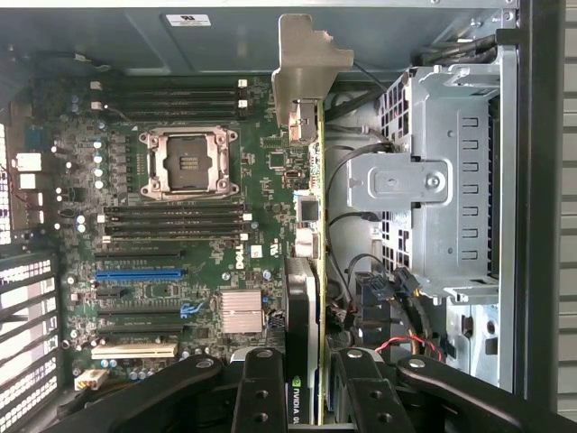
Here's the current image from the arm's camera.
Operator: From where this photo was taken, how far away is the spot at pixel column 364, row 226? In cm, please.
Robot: 39.6 centimeters
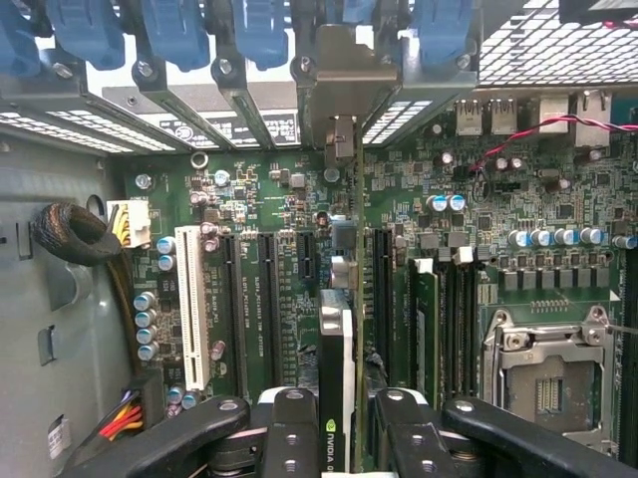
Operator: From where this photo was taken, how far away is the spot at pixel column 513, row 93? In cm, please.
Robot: 18.1 centimeters
